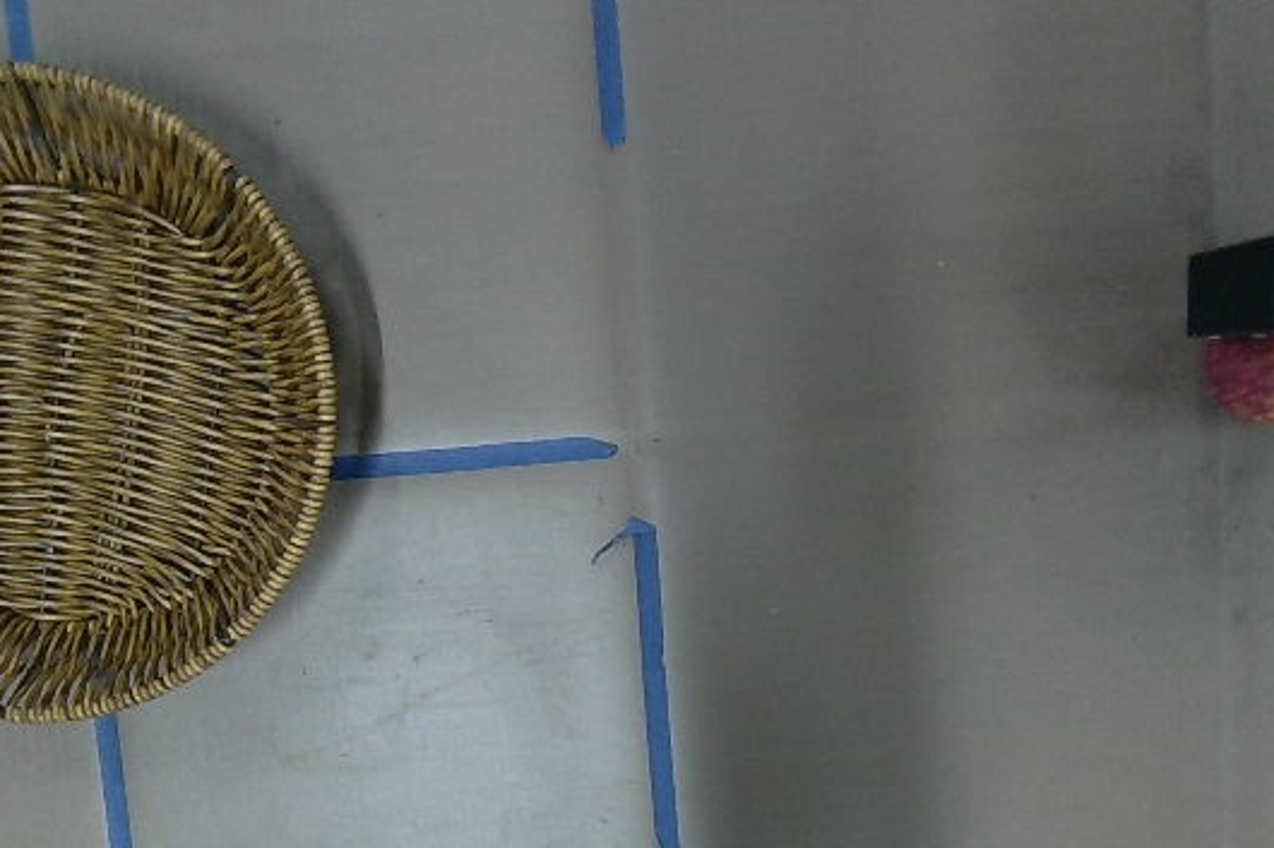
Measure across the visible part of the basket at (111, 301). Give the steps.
Real size ≈ 23.9 cm
Edges: (97, 80), (97, 714)
Size in the image = 714 − 80 = 634 px
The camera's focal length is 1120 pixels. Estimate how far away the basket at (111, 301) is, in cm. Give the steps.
Distance = focal length × real size / size in the image = 1120 × 23.9 / 634 = 42.2 cm
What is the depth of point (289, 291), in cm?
42.7
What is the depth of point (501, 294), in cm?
45.3
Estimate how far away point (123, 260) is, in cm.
45.0
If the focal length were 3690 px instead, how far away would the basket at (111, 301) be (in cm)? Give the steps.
Distance = focal length × real size / size in the image = 3690 × 23.9 / 634 = 139.1 cm
